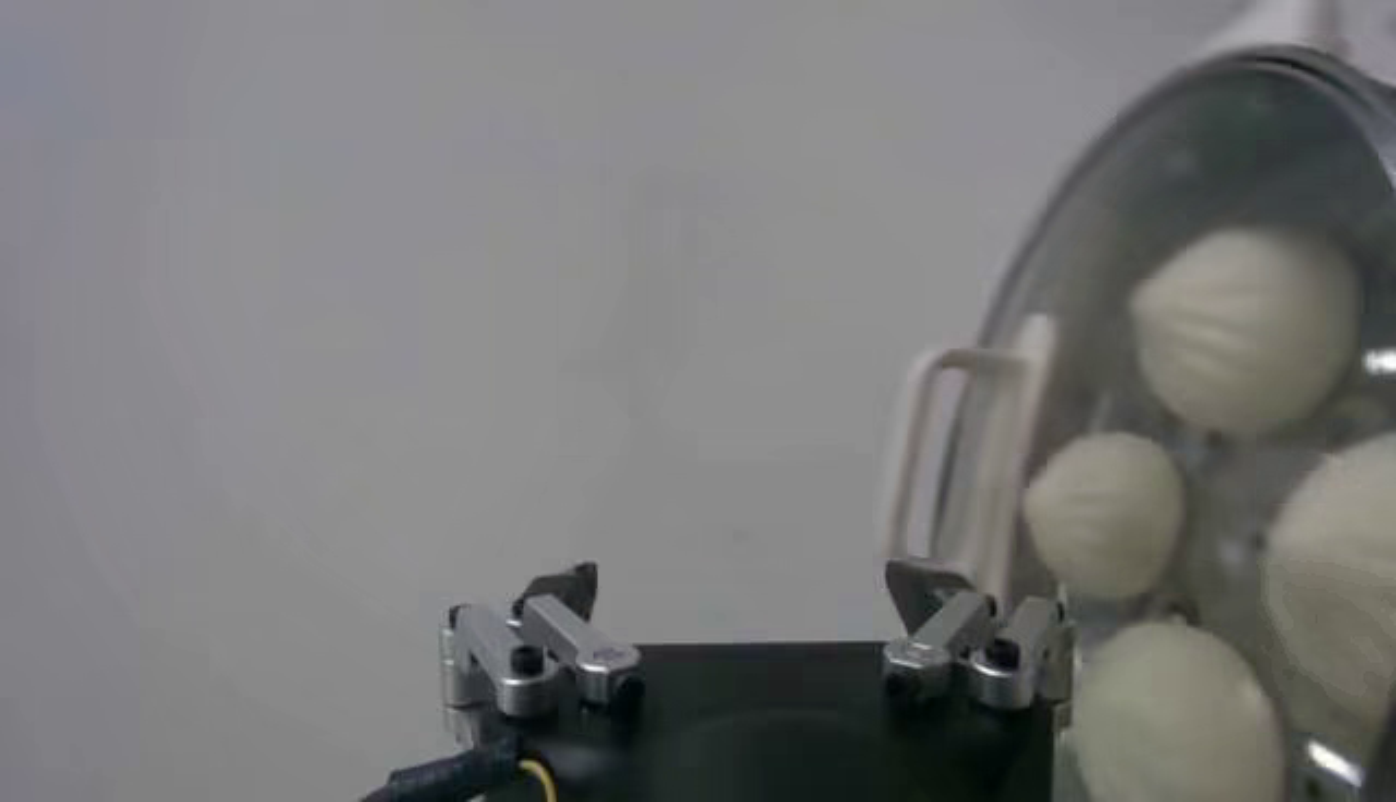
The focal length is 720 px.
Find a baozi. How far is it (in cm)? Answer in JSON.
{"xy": [1102, 500], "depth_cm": 30.5}
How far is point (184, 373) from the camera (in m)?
0.585
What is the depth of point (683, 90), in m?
0.597
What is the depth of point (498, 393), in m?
0.586
